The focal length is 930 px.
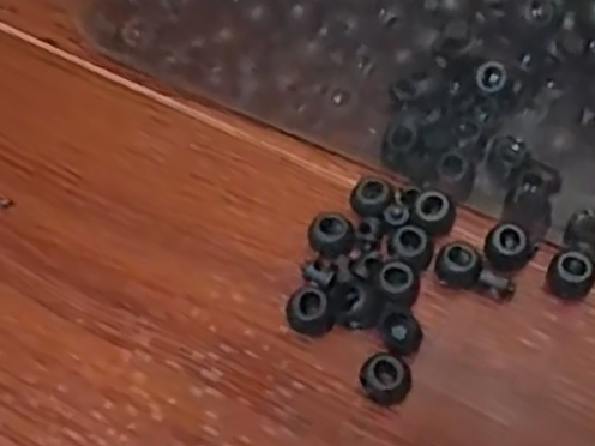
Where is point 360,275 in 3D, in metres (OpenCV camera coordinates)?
(0.021, 0.018, 0.315)

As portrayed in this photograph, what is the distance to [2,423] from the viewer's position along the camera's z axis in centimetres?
30.3

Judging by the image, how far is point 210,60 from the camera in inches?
14.15

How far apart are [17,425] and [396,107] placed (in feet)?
0.55

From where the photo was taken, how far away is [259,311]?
12.50 inches

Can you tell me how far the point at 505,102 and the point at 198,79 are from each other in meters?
0.12

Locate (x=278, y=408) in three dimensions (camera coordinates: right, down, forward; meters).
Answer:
(-0.006, 0.059, 0.299)

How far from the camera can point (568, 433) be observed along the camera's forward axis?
292mm

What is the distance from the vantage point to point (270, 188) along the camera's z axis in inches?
13.45

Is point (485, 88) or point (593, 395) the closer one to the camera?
point (593, 395)

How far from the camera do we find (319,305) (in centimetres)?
30.6

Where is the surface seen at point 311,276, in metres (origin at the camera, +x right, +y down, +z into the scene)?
(0.005, 0.018, 0.315)

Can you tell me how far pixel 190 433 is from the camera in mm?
298

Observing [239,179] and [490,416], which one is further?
[239,179]

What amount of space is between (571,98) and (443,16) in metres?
0.06

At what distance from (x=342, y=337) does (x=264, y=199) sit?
0.06 m

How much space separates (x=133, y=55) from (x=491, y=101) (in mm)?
140

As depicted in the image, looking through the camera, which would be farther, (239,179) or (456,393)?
(239,179)

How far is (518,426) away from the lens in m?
0.29

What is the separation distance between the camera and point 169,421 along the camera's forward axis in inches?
11.78

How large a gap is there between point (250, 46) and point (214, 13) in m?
0.02
